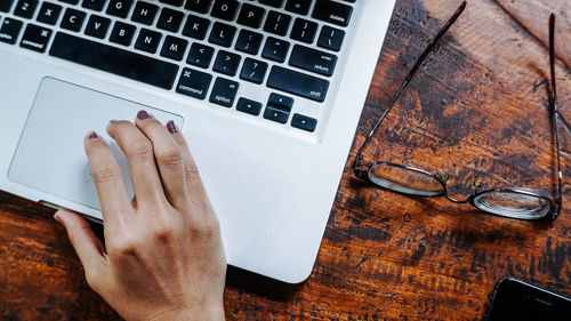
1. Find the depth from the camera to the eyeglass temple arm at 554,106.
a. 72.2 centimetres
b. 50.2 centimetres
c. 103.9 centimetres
b
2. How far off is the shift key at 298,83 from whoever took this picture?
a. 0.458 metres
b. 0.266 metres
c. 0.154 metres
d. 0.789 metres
a
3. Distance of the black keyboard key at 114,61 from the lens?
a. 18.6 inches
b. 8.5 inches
a
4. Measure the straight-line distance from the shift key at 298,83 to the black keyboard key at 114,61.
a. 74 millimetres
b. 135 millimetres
b
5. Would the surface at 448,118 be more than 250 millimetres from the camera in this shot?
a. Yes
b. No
a
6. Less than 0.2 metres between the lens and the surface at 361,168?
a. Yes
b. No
b
